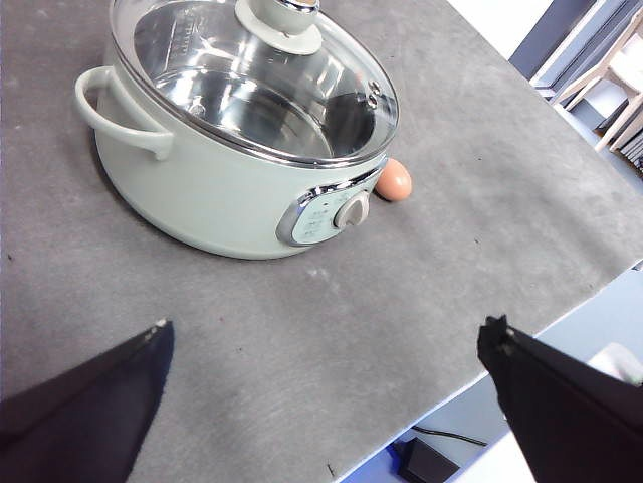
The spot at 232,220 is 7.1 centimetres above the table.
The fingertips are 22.7 centimetres off the table.
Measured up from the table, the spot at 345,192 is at 11.1 centimetres.
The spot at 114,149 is 6.6 centimetres above the table.
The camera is 33.7 centimetres above the table.
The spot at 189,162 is 10.9 centimetres above the table.
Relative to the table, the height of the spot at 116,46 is 14.0 centimetres.
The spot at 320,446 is 0.0 centimetres above the table.
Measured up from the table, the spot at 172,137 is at 12.1 centimetres.
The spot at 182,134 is 12.7 centimetres above the table.
